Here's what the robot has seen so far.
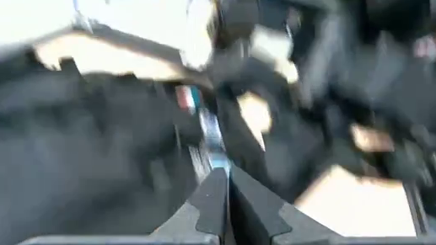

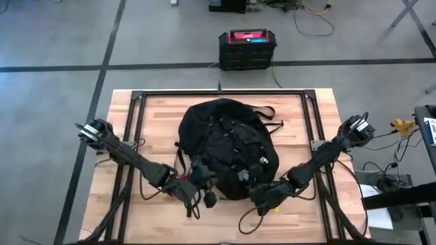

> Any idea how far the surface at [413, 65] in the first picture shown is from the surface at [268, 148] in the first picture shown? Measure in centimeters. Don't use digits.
twelve centimetres
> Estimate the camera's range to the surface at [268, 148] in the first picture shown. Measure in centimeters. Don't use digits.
twenty-three centimetres
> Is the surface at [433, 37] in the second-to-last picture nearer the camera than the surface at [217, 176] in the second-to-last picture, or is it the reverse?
the surface at [217, 176] in the second-to-last picture
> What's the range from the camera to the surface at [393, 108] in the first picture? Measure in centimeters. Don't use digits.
nineteen centimetres
